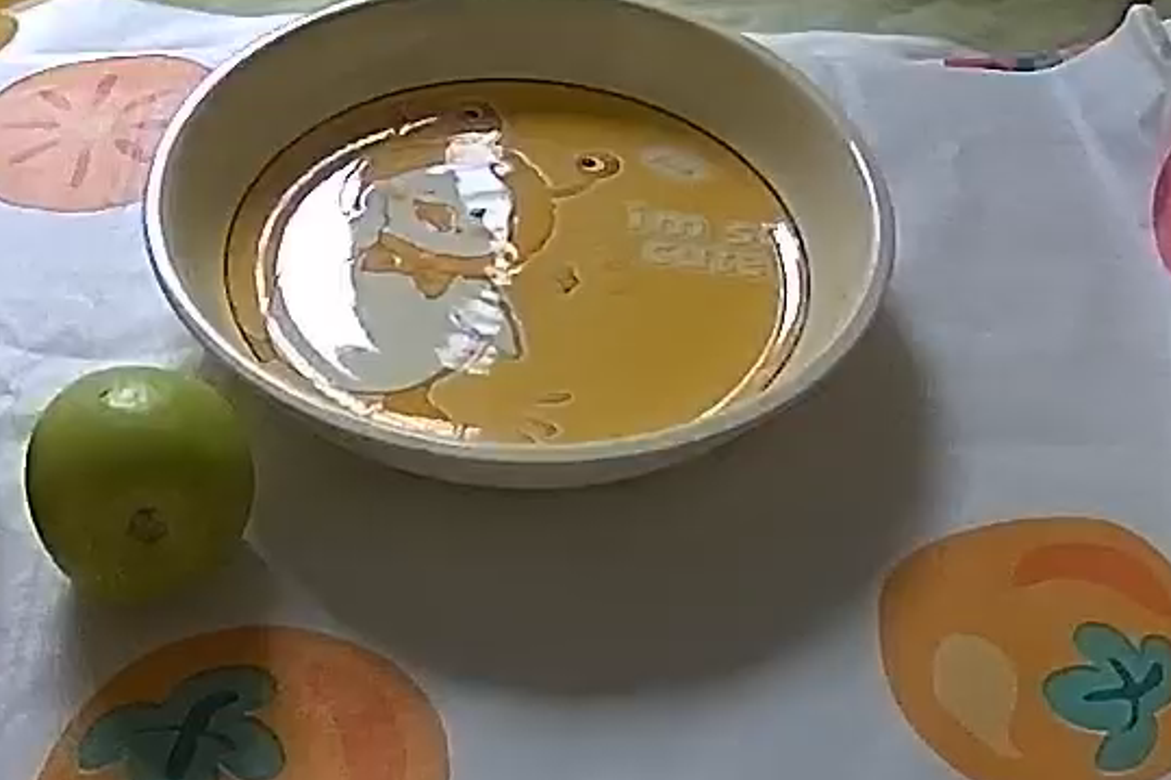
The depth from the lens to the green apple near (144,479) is 35.0cm.
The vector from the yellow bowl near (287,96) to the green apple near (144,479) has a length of 16.6cm.
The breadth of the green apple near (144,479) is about 5.1cm.
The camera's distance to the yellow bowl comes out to 47.1cm.
